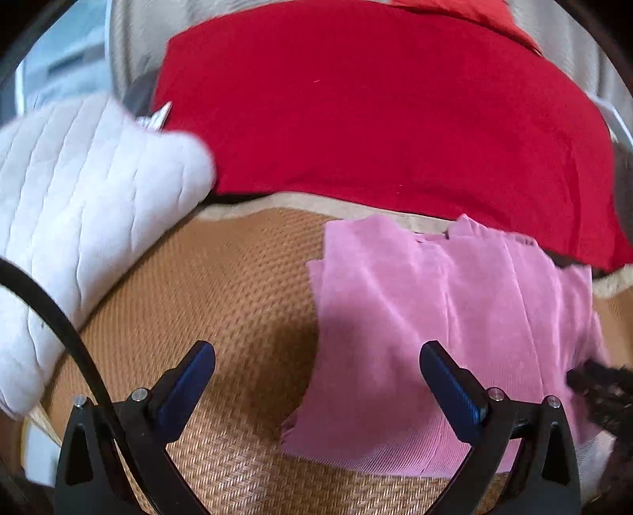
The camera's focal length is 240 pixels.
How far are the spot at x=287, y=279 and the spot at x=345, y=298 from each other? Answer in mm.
About 80 millimetres.

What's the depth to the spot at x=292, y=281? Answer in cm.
About 24.9 centimetres.

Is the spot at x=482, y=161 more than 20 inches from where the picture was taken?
Nope.

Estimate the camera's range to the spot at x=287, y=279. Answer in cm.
About 25.2 centimetres.

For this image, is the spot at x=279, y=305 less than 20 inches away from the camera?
Yep.

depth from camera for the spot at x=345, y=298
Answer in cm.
About 19.5 centimetres.

